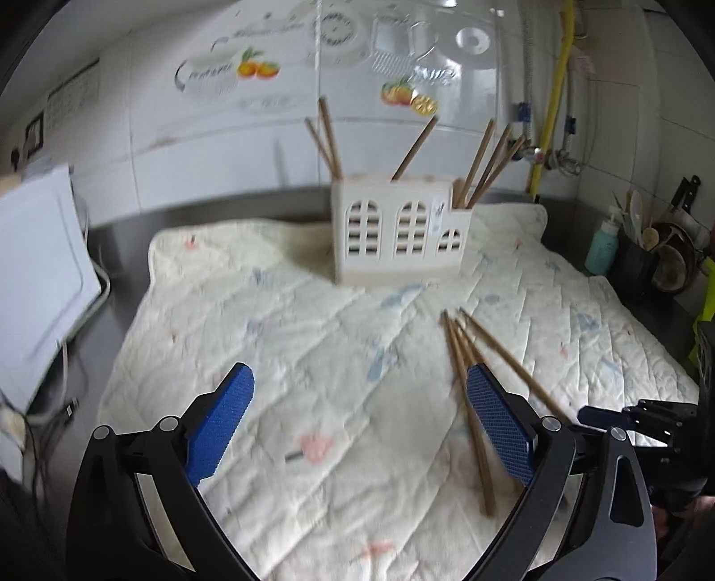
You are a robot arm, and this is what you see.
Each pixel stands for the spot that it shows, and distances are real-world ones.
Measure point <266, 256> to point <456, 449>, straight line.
Roughly 369 mm

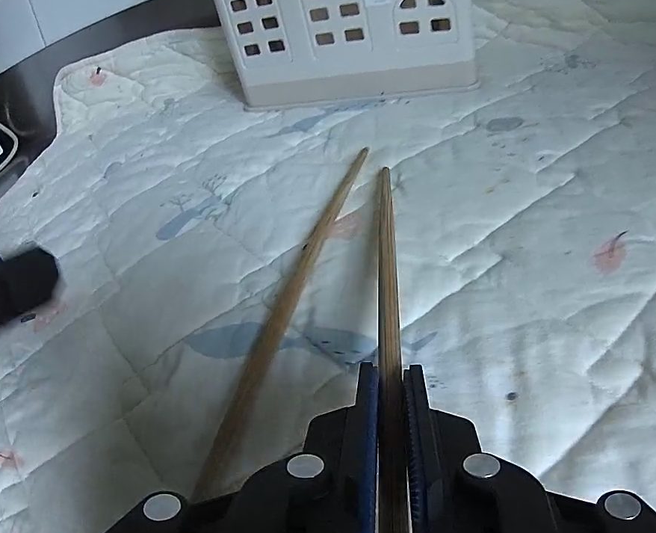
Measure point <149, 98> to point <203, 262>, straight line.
Roughly 326 mm

